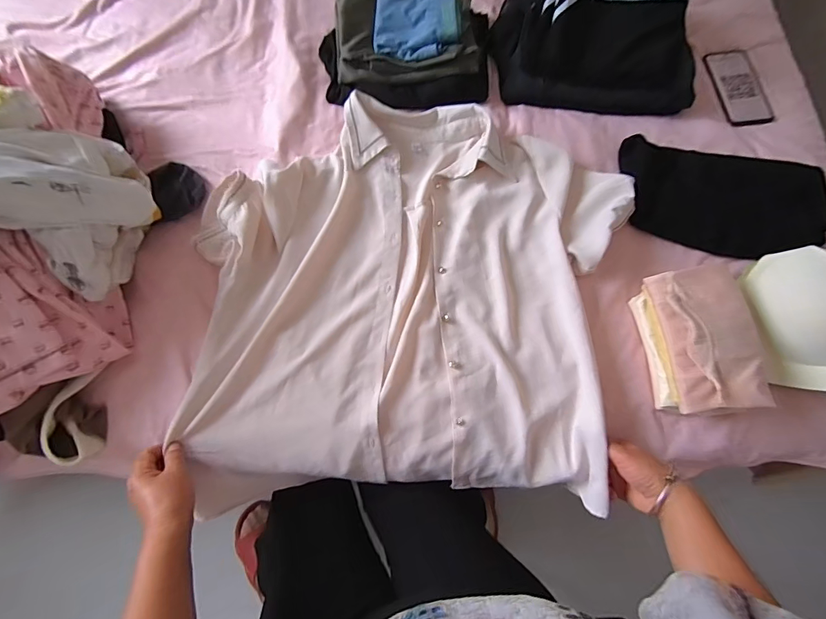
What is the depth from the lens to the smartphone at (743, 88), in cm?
72.7
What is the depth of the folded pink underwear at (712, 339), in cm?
52.6
